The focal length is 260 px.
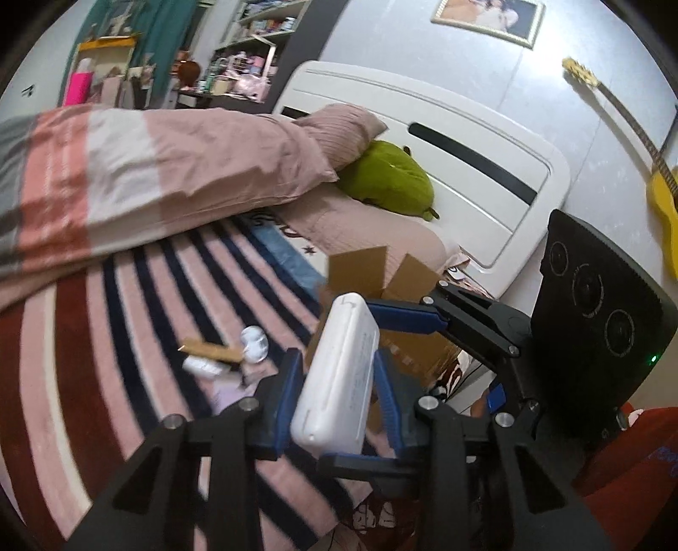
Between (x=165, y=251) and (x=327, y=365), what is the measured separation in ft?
1.647

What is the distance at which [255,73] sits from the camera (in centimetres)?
137.7

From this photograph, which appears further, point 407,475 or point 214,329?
point 214,329

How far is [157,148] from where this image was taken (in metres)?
0.380

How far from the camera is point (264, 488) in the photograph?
0.215 metres

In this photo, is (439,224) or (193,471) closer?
(193,471)

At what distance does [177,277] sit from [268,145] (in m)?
0.371

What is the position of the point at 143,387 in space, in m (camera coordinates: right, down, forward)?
(-0.243, 0.126, 0.239)

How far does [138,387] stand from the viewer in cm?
23.6

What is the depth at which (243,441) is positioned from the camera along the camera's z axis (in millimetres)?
62

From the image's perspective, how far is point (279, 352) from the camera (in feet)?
1.234

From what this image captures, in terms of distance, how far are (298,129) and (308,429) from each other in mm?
696

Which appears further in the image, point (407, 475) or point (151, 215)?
point (151, 215)

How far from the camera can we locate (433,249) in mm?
670

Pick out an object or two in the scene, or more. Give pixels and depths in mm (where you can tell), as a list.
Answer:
- white rectangular case (337,377): 96 mm
- gold clip (212,350): 316 mm
- striped blanket (127,339): 275 mm
- headboard (466,170): 749 mm
- open cardboard box (394,297)
- folded duvet (148,178): 367 mm

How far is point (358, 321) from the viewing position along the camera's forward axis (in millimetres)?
124

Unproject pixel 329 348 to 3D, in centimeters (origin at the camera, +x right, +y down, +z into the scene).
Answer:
(-0.3, 2.6, 11.0)
